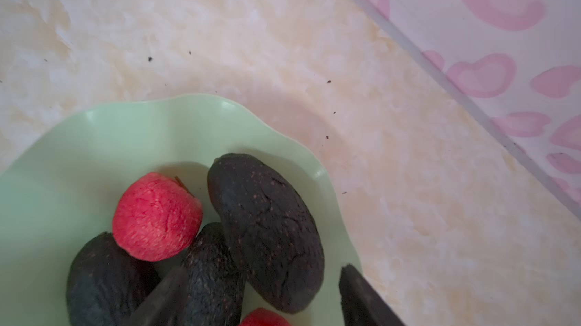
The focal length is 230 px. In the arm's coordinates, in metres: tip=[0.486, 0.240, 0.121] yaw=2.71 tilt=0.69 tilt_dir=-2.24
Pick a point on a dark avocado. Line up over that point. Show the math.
Dark avocado: pixel (272, 236)
Where the gripper would land: (248, 259)
Offset right in the image ≈ 0.012 m
Offset up in the image ≈ 0.012 m
Image right, in the arm's axes = (cos(yaw), sin(yaw)) = (cos(2.71), sin(2.71)) = (-0.908, 0.418)
Image up, in the arm's axes = (-sin(yaw), cos(yaw)) = (-0.418, -0.908)
Move = offset right * image right + offset up * image up = 0.012 * (-0.908, 0.418) + 0.012 * (-0.418, -0.908) = (-0.016, -0.006) m
Target = tip + move = (0.486, 0.240) + (-0.016, -0.006) = (0.470, 0.234) m
Distance to move = sqrt((-0.016)^2 + (-0.006)^2) = 0.017 m
Lined up already (within 0.02 m)? 0.017 < 0.02, so yes
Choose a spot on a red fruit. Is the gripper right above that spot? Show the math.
Red fruit: pixel (157, 220)
Where the gripper would land: (248, 259)
Offset right in the image ≈ -0.051 m
Offset up in the image ≈ 0.018 m
Image right, in the arm's axes = (cos(yaw), sin(yaw)) = (cos(2.71), sin(2.71)) = (-0.908, 0.418)
Image up, in the arm's axes = (-sin(yaw), cos(yaw)) = (-0.418, -0.908)
Move = offset right * image right + offset up * image up = -0.051 * (-0.908, 0.418) + 0.018 * (-0.418, -0.908) = (0.039, -0.038) m
Target = tip + move = (0.486, 0.240) + (0.039, -0.038) = (0.525, 0.202) m
Distance to move = sqrt(0.039^2 + (-0.038)^2) = 0.054 m
Lined up (within 0.02 m)? 0.054 >= 0.02, so no
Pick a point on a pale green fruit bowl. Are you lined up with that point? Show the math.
Pale green fruit bowl: pixel (14, 240)
Where the gripper would land: (248, 259)
Offset right in the image ≈ -0.125 m
Offset up in the image ≈ 0.009 m
Image right, in the arm's axes = (cos(yaw), sin(yaw)) = (cos(2.71), sin(2.71)) = (-0.908, 0.418)
Image up, in the arm's axes = (-sin(yaw), cos(yaw)) = (-0.418, -0.908)
Move = offset right * image right + offset up * image up = -0.125 * (-0.908, 0.418) + 0.009 * (-0.418, -0.908) = (0.110, -0.060) m
Target = tip + move = (0.486, 0.240) + (0.110, -0.060) = (0.596, 0.180) m
Distance to move = sqrt(0.110^2 + (-0.060)^2) = 0.125 m
Lined up (within 0.02 m)? 0.125 >= 0.02, so no
